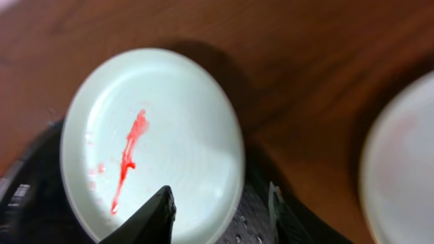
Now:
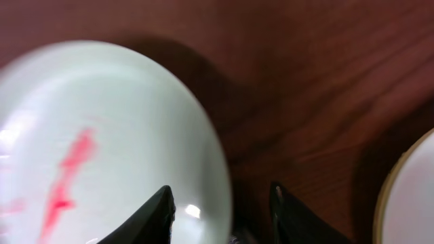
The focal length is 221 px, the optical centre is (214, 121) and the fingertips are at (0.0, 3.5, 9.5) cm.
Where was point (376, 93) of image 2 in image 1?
[369, 65]
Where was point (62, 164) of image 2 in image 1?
[128, 137]
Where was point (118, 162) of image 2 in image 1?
[164, 136]
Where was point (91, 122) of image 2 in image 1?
[144, 106]
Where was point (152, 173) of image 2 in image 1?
[188, 142]
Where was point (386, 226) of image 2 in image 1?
[371, 173]
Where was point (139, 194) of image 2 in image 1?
[180, 157]
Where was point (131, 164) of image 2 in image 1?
[174, 137]
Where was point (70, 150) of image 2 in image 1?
[133, 127]
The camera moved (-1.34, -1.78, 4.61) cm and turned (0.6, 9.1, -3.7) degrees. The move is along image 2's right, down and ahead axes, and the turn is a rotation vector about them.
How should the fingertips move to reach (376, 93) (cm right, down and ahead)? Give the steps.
Same point in image 1: (369, 65)
Lens distortion: small
With the camera's turn undone = (369, 65) rotated by (-0.6, -9.1, 3.7) degrees = (324, 81)
Shift in x = 324 − 376 = -52 px
Pixels from centre = 324 − 214 = 110 px
Depth = (focal length × move right − pixels from centre × move ahead) / shift = (221 × (-1.34) − 110 × 4.61) / (-52) = (-296.14 − 507.1) / (-52) = -803.24 / (-52) = 15.4 cm
Right of the camera = (x − centre x) × depth / focal length = (376 − 214) × 15.4 / 221 = 11.3 cm
Down from the camera = (y − centre y) × depth / focal length = (93 − 121) × 15.4 / 221 = -2.0 cm
Offset = (right, down, depth) − fingertips = (11.3, -2.0, 15.4) − (0.0, 3.5, 9.5) = (11.3, -5.5, 5.9) cm
Is that point where the fingertips would close? no
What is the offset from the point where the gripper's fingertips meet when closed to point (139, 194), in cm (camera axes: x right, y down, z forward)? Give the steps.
Same point in image 1: (180, 157)
Lens distortion: small
With the camera's turn undone = (180, 157) rotated by (-0.6, -9.1, 3.7) degrees = (140, 157)
Shift in y = 157 − 194 = -37 px
Pixels from centre = 157 − 121 = 36 px
Depth = (focal length × move down − pixels from centre × move ahead) / shift = (221 × (-1.78) − 36 × 4.61) / (-37) = (-393.38 − 165.96) / (-37) = -559.34 / (-37) = 15.1 cm
Right of the camera = (x − centre x) × depth / focal length = (139 − 214) × 15.1 / 221 = -5.1 cm
Down from the camera = (y − centre y) × depth / focal length = (194 − 121) × 15.1 / 221 = 5.0 cm
Offset = (right, down, depth) − fingertips = (-5.1, 5.0, 15.1) − (0.0, 3.5, 9.5) = (-5.1, 1.5, 5.6) cm
Is that point where the fingertips would close? no
